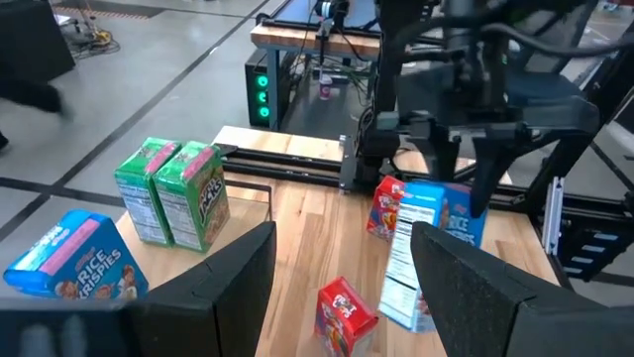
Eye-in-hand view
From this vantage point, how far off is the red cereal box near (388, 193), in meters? 0.564 meters.
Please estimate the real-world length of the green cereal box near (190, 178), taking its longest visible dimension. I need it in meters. 0.133 meters.
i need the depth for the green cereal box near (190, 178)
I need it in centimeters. 34.2 centimeters.
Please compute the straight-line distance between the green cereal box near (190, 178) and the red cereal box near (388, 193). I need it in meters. 0.342 meters.
